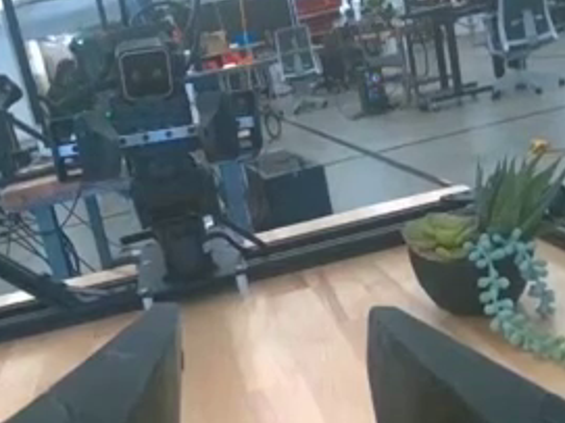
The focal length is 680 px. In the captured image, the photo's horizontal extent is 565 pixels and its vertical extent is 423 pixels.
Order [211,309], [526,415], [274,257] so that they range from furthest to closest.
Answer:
[274,257], [211,309], [526,415]

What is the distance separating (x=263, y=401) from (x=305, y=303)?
6.99 inches

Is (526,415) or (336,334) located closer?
(526,415)

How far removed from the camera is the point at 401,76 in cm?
450.8

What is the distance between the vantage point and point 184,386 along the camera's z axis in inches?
21.24

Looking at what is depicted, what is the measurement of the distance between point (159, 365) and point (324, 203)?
8.686 ft

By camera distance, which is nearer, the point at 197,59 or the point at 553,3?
the point at 197,59

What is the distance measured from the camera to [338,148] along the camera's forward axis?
13.918 feet

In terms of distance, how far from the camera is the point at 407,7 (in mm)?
4437

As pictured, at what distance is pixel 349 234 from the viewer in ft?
2.60

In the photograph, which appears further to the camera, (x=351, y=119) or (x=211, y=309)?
(x=351, y=119)

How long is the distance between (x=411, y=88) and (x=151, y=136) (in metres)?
4.12

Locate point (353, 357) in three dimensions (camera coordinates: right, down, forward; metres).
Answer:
(0.054, 0.114, 0.536)

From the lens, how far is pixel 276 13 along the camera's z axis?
14.005 ft

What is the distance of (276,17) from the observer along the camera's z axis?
427.3 centimetres

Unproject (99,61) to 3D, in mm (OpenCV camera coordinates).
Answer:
(-160, -130, 580)

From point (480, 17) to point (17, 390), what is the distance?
14.472 ft

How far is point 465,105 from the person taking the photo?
4.56 meters

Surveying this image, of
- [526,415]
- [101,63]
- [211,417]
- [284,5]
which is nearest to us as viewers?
[526,415]

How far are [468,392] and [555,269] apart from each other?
1.944 ft

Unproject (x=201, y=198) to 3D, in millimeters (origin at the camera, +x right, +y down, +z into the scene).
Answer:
(-90, -13, 733)

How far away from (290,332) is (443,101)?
4.17 meters

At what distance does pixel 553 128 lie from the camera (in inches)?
160.54
